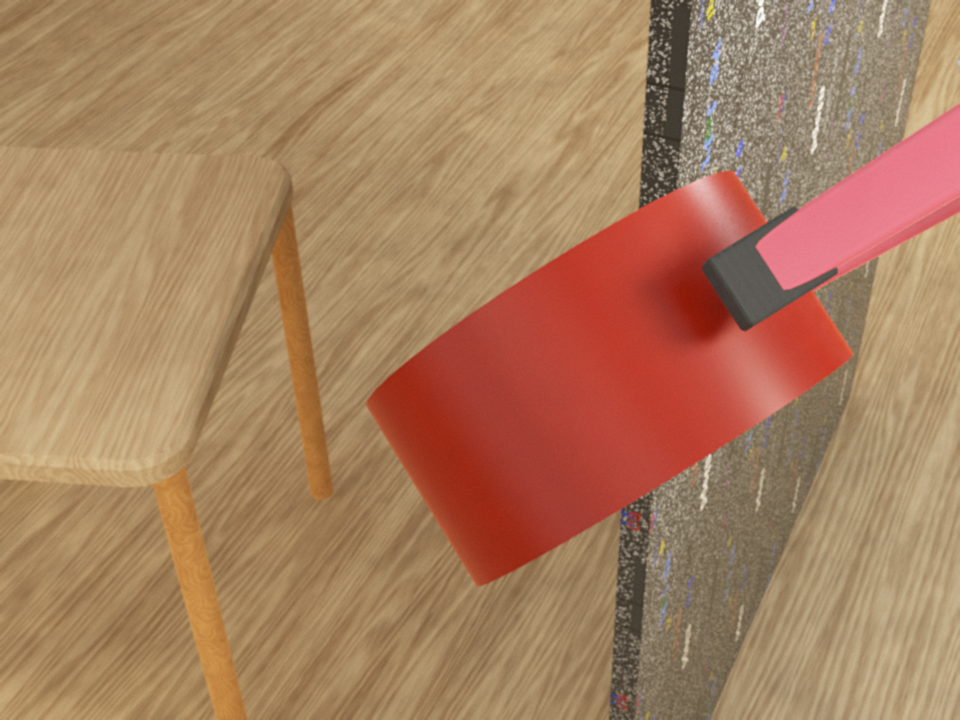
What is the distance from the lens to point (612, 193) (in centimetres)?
209.9

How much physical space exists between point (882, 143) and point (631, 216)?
3.781 feet

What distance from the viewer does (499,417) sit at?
0.881ft

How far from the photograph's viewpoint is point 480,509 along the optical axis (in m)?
0.28

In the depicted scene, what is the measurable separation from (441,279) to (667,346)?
169.1cm

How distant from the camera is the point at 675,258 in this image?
10.53 inches

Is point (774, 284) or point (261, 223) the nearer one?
point (774, 284)

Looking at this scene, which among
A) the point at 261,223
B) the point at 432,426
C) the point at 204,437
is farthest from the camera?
the point at 204,437

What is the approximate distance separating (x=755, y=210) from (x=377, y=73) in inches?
85.73

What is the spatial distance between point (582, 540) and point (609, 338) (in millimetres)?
1326

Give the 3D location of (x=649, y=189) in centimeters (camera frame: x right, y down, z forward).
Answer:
(8.7, -8.8, 69.6)

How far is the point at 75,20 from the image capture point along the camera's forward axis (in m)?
2.59

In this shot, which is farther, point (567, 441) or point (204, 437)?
point (204, 437)

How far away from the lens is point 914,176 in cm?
25.6

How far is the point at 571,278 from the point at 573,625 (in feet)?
4.11

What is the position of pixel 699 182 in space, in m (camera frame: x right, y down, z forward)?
(0.045, -0.037, 0.279)

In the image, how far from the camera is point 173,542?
111.3cm

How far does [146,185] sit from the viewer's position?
132.3 centimetres

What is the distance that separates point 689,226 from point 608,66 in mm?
2191

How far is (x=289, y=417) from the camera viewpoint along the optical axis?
1.74 m

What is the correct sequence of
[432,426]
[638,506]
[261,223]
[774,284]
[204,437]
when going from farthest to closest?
[204,437] > [261,223] > [638,506] > [432,426] > [774,284]

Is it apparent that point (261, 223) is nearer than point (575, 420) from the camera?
No

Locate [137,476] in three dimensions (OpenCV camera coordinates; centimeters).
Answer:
(-26.4, 9.0, 104.1)
